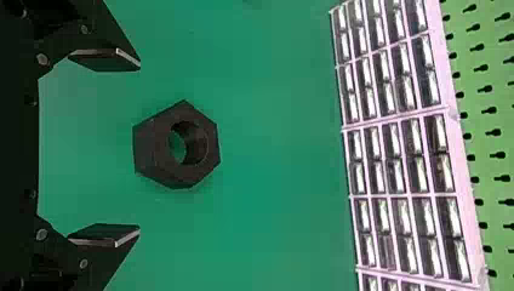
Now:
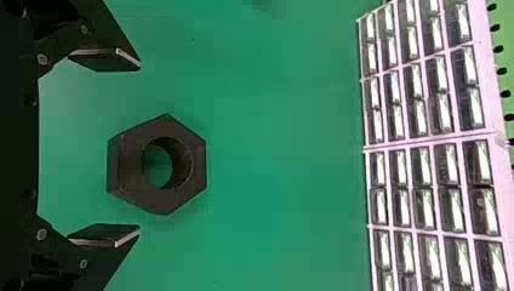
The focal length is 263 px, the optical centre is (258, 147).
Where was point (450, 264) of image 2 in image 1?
[418, 220]
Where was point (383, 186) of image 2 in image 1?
[360, 159]
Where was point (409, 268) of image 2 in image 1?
[385, 228]
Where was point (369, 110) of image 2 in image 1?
[344, 94]
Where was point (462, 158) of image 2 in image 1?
[424, 130]
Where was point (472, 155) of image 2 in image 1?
[431, 128]
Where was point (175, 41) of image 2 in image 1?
[177, 37]
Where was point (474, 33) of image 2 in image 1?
[429, 23]
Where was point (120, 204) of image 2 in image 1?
[146, 182]
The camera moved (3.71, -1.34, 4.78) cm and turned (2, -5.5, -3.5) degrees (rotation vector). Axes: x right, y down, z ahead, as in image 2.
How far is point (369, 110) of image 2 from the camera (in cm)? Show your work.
In image 1: (344, 94)
Lens distortion: small
Without the rotation = (344, 94) rotated by (-2, 5.5, 3.5) degrees = (375, 108)
Parallax in x = 375 - 369 = 6 px, too small to triangulate
Depth by eye ≈ 58.6 cm
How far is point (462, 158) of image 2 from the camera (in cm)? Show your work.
In image 1: (424, 130)
Lens distortion: small
Without the rotation = (424, 130) rotated by (-2, 5.5, 3.5) degrees = (462, 150)
Parallax in y = 150 - 158 = -8 px, too small to triangulate
Depth by eye ≈ 44.3 cm
